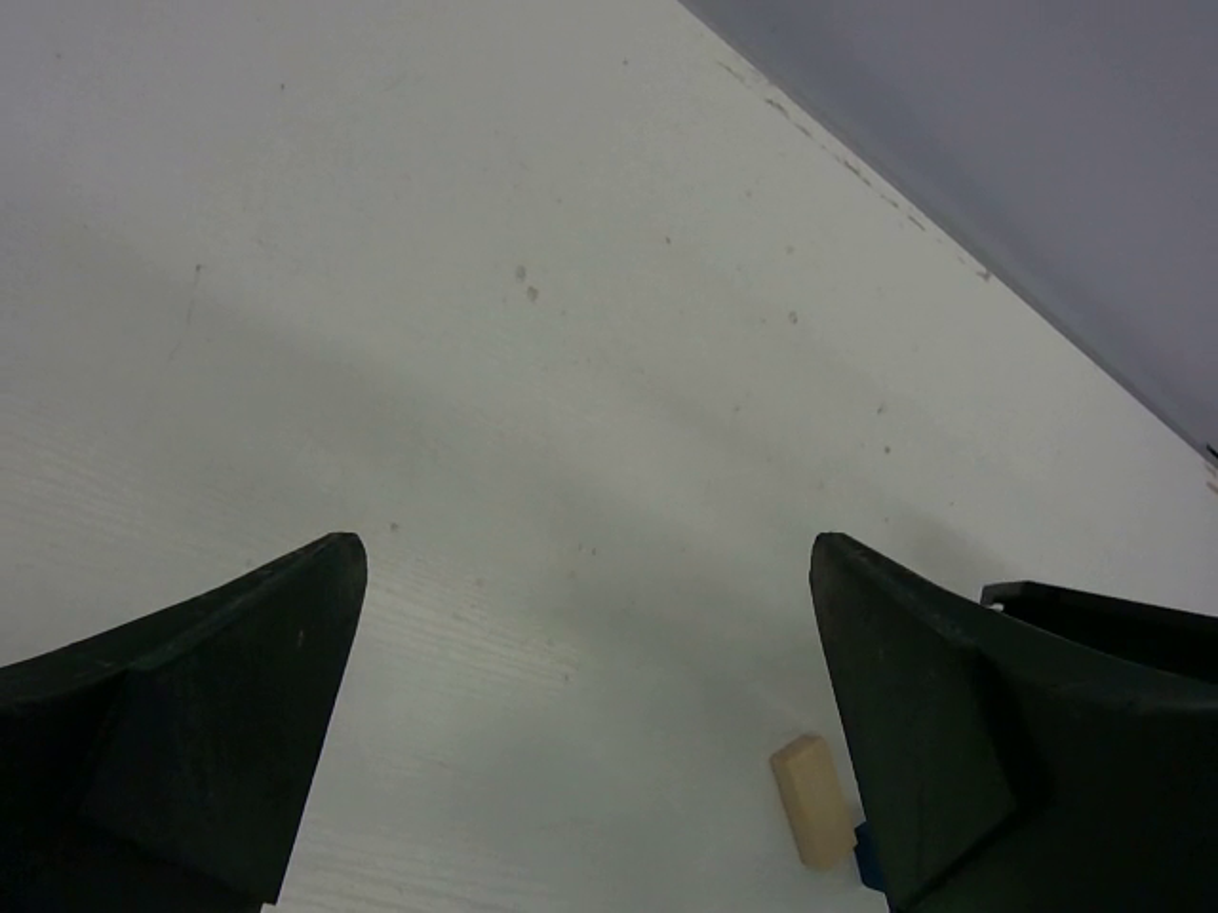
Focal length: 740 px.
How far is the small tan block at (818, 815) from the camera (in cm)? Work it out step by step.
True size: about 6.8 cm
Edge pixels: (795, 740), (834, 865)
Size in pixels = sqrt((834 - 795)^2 + (865 - 740)^2) = 131 px
Depth = focal length * true size / size in pixels = 740 * 6.8 / 131 = 38.4 cm
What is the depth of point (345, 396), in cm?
30.2
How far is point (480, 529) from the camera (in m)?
0.323
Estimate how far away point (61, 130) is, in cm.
26.5
